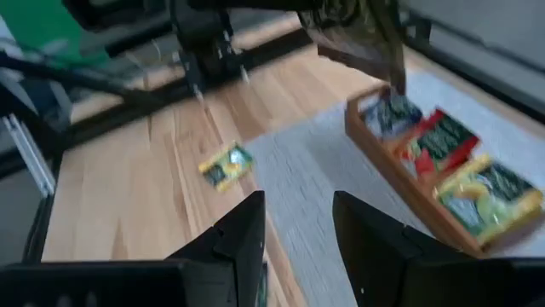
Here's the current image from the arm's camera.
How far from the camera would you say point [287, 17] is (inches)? 28.9 inches
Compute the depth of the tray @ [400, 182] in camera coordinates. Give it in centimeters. 33.8 centimeters
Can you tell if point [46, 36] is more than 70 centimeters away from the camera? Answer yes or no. Yes
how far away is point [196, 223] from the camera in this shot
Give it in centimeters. 39.2 centimeters
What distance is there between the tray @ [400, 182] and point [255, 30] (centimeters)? 56.8 centimeters
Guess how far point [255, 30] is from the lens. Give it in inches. 28.5 inches
